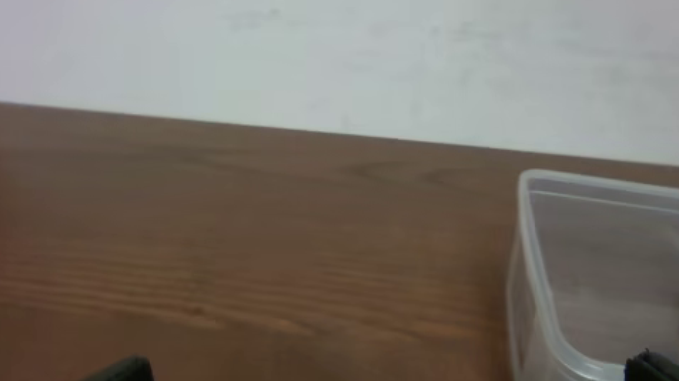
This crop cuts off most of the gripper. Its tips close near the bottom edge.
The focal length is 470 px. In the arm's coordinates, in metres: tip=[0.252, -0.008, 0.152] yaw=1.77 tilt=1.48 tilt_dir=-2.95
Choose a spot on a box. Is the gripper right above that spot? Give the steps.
Box: pixel (621, 243)
Spot straight below the gripper: below the picture
Error right in the picture ≈ 0.187 m
Error up in the picture ≈ 0.238 m
Picture right, in the arm's axes = (cos(yaw), sin(yaw)) = (cos(1.77), sin(1.77)) = (-0.198, 0.980)
Picture up, in the arm's axes = (-sin(yaw), cos(yaw)) = (-0.980, -0.198)
Move = error right × picture right + error up × picture up = 0.187 × (-0.198, 0.980) + 0.238 × (-0.980, -0.198) = (-0.270, 0.136) m
Goal = tip + move = (0.252, -0.008) + (-0.270, 0.136) = (-0.018, 0.128) m
Distance to move = √((-0.270)² + 0.136²) = 0.302 m
Lined up (within 0.02 m)? 0.302 ≥ 0.02, so no
